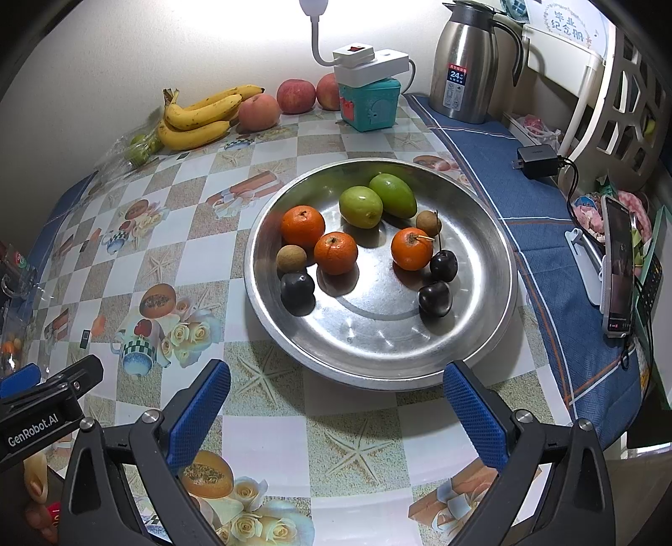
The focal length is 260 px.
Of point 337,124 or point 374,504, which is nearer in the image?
point 374,504

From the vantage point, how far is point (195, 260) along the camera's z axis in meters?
0.243

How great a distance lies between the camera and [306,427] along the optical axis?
16.3 centimetres

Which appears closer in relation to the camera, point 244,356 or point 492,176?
point 244,356

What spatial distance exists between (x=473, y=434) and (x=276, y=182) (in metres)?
0.308

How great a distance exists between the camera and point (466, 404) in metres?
0.081

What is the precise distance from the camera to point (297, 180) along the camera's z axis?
24.2 cm

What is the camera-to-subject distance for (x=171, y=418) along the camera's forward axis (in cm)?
6.2

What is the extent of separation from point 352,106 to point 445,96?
213 mm

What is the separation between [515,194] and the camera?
27.2cm

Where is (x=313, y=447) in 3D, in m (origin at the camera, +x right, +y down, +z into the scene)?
(-0.015, 0.112, 0.156)

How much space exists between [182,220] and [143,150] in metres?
0.278

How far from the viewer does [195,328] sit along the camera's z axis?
0.205 meters

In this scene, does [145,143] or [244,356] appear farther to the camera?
[145,143]

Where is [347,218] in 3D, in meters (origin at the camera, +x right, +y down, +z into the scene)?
(0.012, -0.065, 0.232)

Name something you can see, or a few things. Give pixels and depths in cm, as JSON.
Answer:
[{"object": "tablecloth", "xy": [269, 424], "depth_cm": 16.5}, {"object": "bowl", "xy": [482, 353], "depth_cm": 15.0}, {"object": "silver tray", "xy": [378, 348], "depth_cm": 19.1}, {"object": "teal box", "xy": [370, 105], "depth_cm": 30.2}]

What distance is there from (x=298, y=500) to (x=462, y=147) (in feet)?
1.550

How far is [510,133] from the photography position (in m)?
0.368
